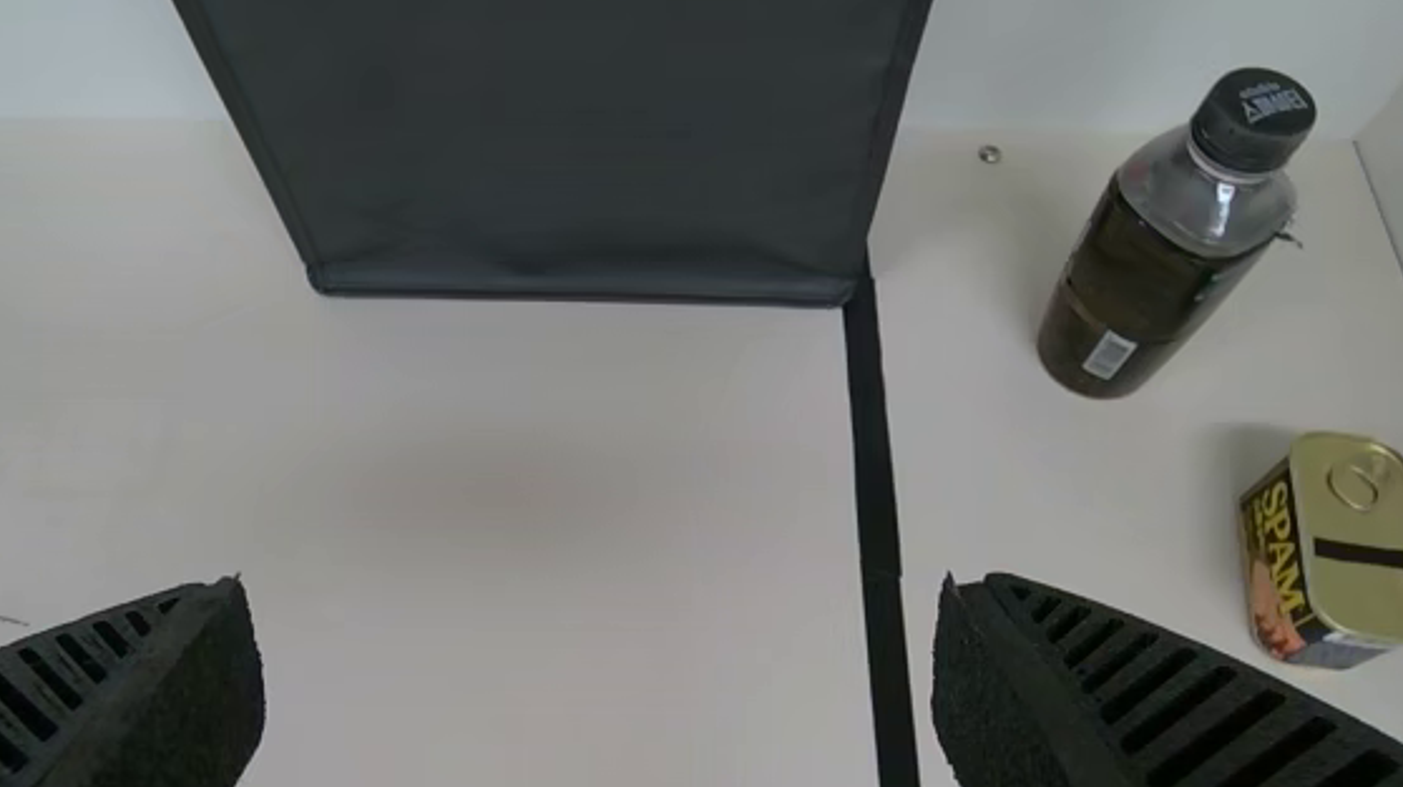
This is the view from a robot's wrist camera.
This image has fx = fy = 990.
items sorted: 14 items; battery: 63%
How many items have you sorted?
I have sorted 14 items.
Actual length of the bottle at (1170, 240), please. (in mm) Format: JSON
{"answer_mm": 164}
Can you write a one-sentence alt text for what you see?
An open gripper hovers over a pale surface with a dark bottle, a can of SPAM and a large dark panel.
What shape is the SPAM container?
A rounded rectangular box
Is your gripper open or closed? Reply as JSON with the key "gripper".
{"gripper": "open"}
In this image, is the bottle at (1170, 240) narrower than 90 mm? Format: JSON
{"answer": true}
